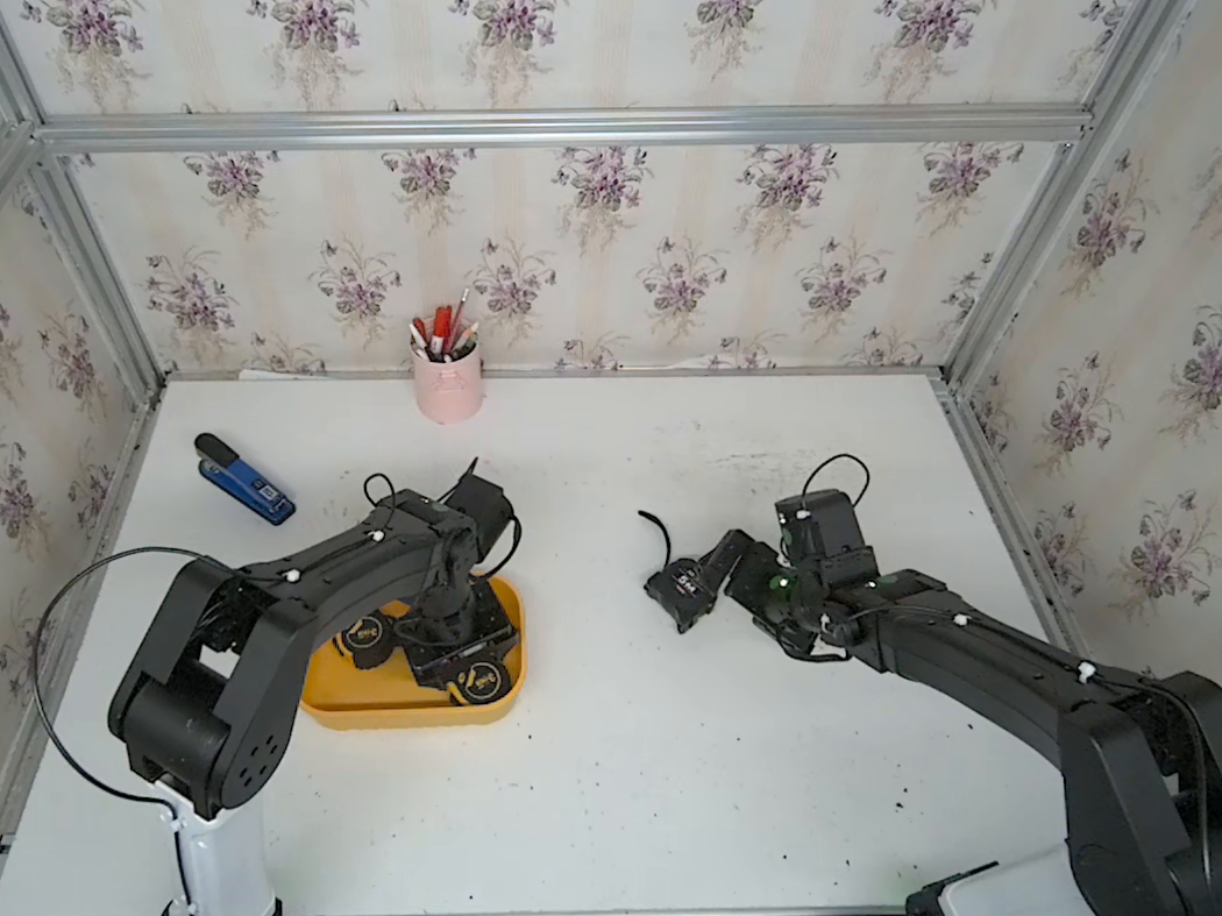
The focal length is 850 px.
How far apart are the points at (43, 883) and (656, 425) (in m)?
0.86
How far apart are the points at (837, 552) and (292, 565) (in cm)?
44.5
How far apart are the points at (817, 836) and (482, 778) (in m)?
0.34
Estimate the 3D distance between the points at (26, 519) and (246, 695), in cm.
64.4
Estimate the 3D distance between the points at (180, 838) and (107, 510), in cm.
70.0
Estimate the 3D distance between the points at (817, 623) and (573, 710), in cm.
31.7
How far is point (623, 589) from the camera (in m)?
1.01
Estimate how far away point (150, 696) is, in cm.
50.8
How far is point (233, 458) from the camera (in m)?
1.07
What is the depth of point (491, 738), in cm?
88.7
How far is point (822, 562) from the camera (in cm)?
71.4
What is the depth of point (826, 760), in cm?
88.0
